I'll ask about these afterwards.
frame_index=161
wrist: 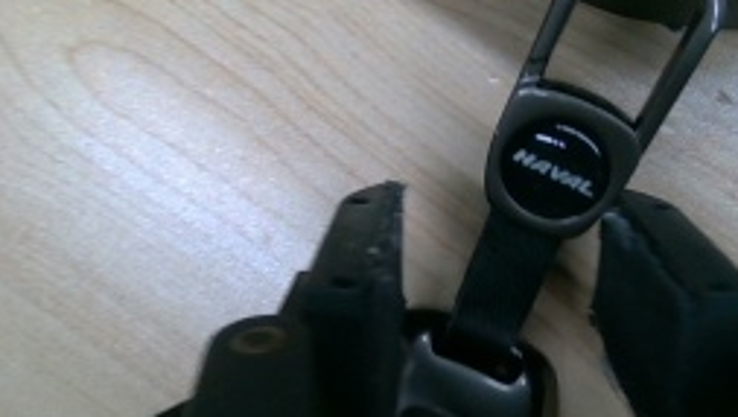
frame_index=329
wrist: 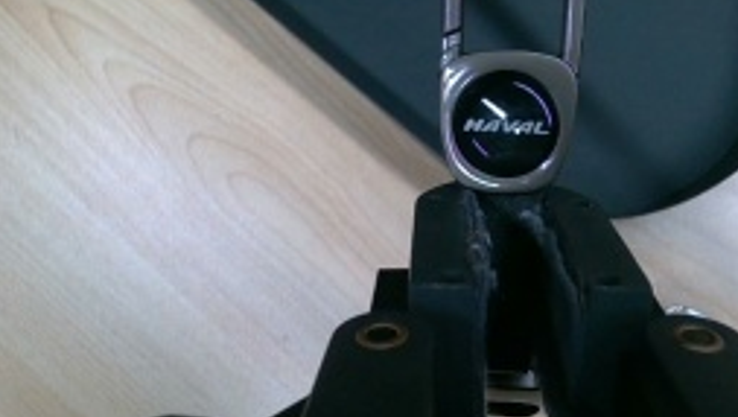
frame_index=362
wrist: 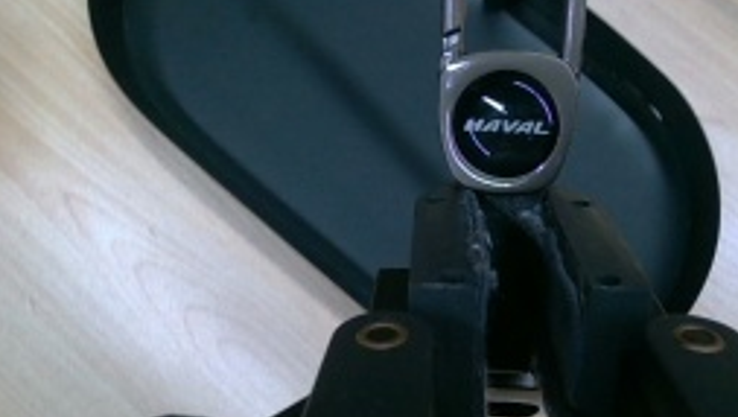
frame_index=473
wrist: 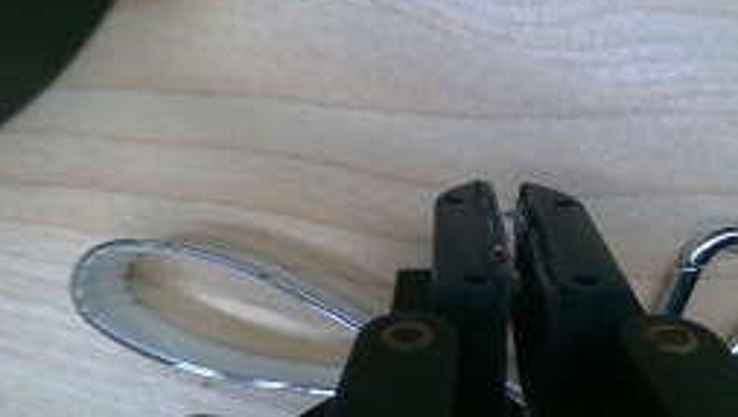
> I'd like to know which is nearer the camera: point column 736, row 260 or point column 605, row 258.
point column 605, row 258
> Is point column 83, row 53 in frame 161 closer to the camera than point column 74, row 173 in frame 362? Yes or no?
yes
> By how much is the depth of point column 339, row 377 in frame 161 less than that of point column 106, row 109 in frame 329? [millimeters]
185 millimetres
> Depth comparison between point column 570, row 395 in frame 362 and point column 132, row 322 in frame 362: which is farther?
point column 132, row 322 in frame 362
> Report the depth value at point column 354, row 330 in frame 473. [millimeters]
124 millimetres
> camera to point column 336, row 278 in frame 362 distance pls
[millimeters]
280 millimetres
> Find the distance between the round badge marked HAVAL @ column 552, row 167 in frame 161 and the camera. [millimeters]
88 millimetres
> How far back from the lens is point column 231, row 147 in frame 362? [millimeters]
296 millimetres
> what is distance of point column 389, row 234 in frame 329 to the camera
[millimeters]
244 millimetres
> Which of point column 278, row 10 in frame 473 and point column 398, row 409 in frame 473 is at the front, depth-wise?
point column 398, row 409 in frame 473
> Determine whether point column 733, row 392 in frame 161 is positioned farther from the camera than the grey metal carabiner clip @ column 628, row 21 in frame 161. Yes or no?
no
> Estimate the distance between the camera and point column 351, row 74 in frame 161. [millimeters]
119 millimetres
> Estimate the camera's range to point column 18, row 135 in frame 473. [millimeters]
134 millimetres
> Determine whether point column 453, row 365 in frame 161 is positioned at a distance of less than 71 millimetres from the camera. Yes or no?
no
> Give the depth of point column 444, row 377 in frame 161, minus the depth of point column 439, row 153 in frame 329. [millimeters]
-143 millimetres
